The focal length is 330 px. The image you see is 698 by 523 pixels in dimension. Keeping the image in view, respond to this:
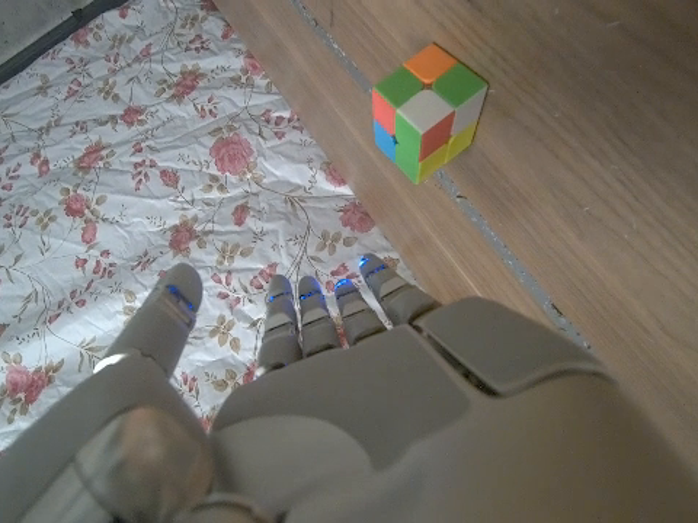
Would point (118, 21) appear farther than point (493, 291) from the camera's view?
Yes

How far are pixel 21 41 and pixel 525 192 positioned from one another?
1.14 m

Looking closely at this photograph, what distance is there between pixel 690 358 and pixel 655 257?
62 millimetres

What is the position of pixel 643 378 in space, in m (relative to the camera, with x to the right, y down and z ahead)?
(0.193, 0.072, 0.241)

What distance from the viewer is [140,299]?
535mm

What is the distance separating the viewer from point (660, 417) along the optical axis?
0.25 metres

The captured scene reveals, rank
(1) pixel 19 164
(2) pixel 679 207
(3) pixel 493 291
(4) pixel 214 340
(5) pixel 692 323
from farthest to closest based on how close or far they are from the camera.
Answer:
(1) pixel 19 164, (4) pixel 214 340, (3) pixel 493 291, (5) pixel 692 323, (2) pixel 679 207

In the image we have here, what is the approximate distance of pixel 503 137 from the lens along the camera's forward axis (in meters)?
0.22

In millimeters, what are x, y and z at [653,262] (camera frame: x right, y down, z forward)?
(153, 1, 187)

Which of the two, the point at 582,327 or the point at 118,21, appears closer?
the point at 582,327

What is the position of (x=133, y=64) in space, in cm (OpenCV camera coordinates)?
(-48.2, -40.3, 67.6)

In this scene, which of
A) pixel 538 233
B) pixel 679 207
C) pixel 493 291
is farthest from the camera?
pixel 493 291

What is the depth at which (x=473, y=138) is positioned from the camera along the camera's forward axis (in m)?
0.24

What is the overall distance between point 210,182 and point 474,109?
523mm

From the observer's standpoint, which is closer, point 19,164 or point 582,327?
point 582,327

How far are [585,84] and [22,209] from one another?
2.877 feet

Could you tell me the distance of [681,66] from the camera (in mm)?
134

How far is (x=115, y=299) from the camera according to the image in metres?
0.54

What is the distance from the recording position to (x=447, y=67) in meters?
0.21

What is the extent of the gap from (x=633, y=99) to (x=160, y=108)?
74.8cm

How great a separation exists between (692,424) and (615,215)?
14.3 cm

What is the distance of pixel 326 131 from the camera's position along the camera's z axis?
52.5 cm

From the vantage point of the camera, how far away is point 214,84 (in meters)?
0.65
